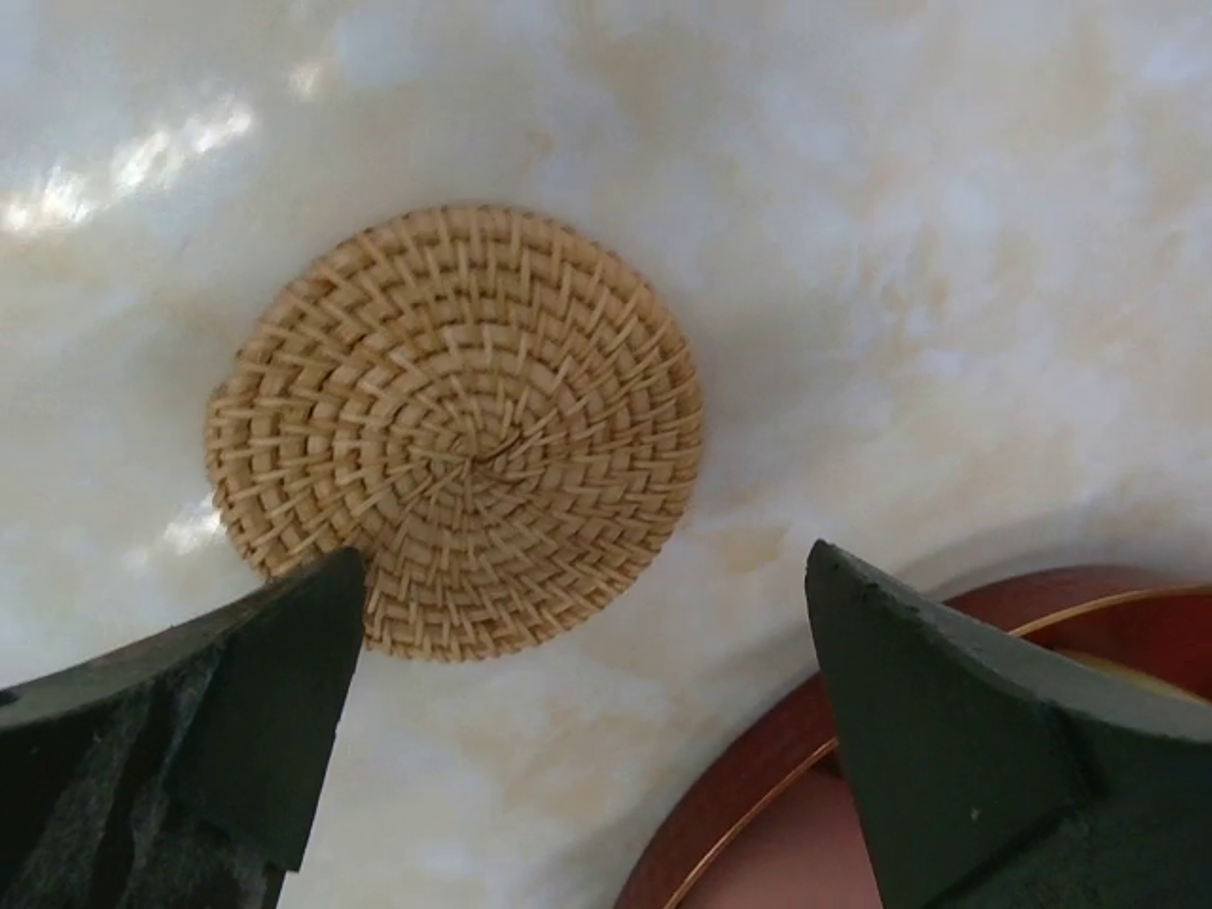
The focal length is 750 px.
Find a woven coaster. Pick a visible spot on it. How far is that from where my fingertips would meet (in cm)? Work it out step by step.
Where the fingertips would meet: pixel (587, 562), depth: about 14.9 cm
Woven coaster: pixel (461, 402), depth: about 14.5 cm
Forward = object depth - fingertip depth = 14.5 - 14.9 = -0.4 cm
Right of the fingertips: about -2.5 cm
Down from the fingertips: about -3.2 cm
Straight-line distance = sqrt(forward^2 + right^2 + down^2) = sqrt((-0.4)^2 + (-2.5)^2 + (-3.2)^2) = 4.1 cm
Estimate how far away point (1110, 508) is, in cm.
22.0
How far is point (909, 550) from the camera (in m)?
0.203
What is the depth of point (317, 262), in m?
0.134
